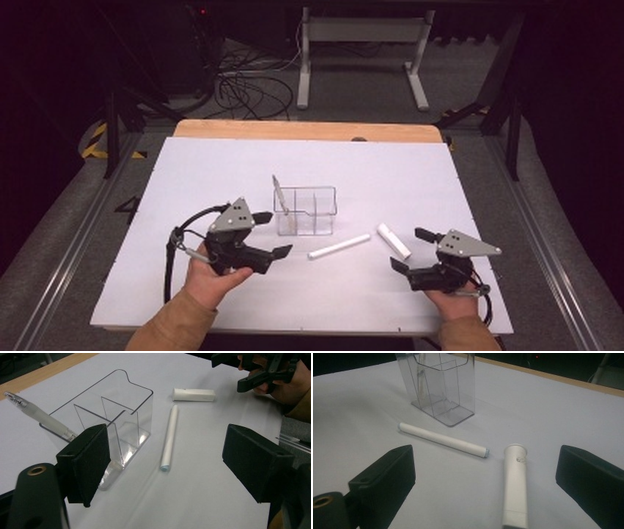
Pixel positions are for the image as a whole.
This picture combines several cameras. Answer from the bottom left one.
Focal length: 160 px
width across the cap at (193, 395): 2.4 cm
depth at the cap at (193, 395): 33.3 cm
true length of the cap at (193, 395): 9.1 cm
